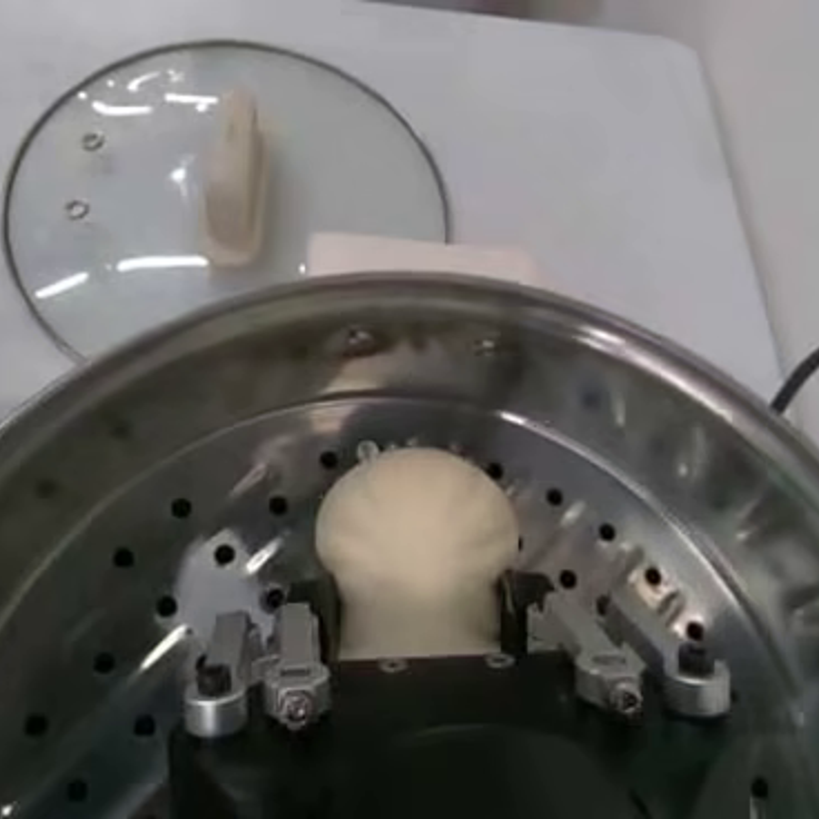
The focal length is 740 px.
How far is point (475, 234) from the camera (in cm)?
49.0
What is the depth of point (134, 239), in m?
0.455
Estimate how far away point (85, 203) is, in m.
0.463
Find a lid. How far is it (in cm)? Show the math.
Location: (121, 172)
Endpoints: (5, 241), (394, 113)
Size in pixels = sqrt((394 - 5)^2 + (241 - 113)^2) = 410 px
Real size ≈ 27.0 cm
Distance = focal length * real size / size in pixels = 740 * 27.0 / 410 = 48.7 cm
